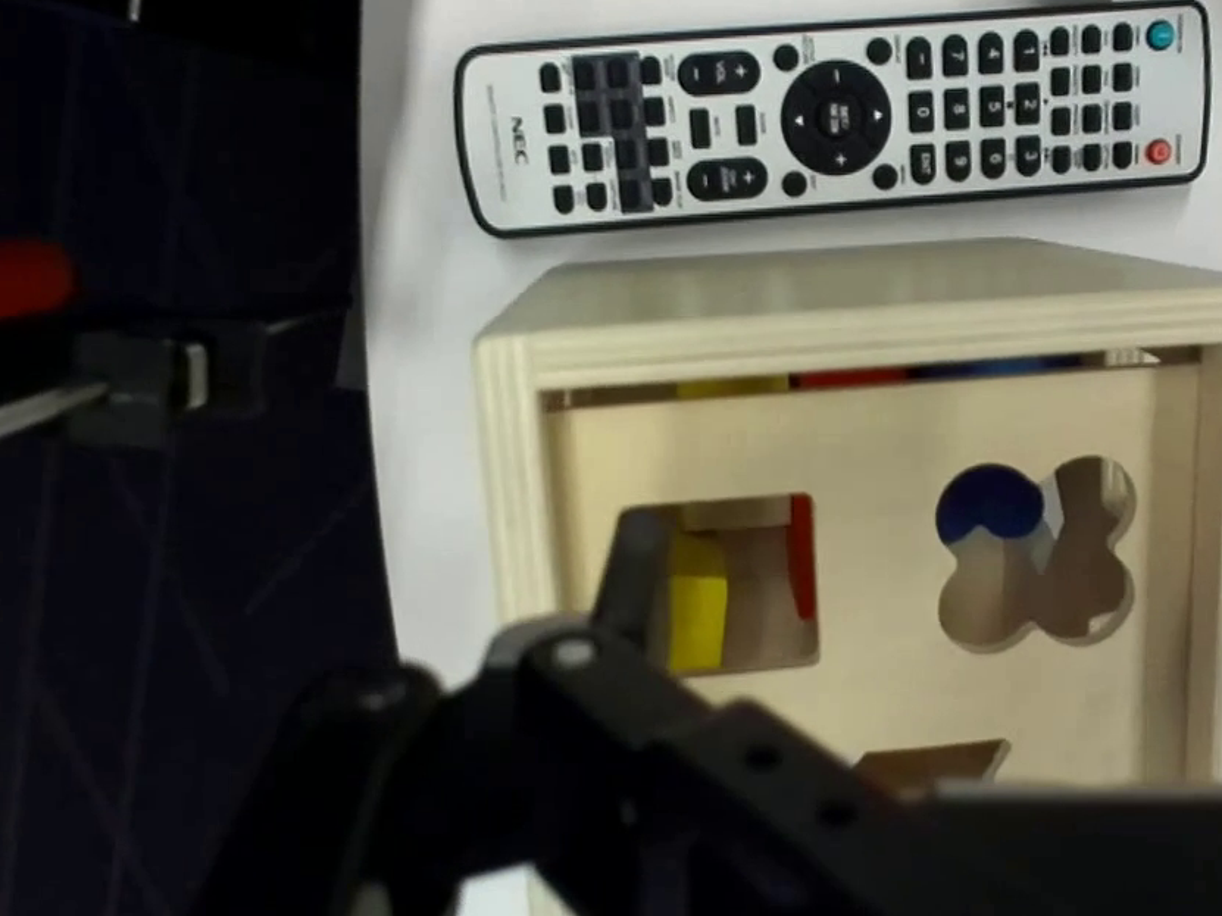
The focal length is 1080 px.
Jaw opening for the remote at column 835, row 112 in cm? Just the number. 4.7
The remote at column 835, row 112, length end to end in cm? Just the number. 20.2
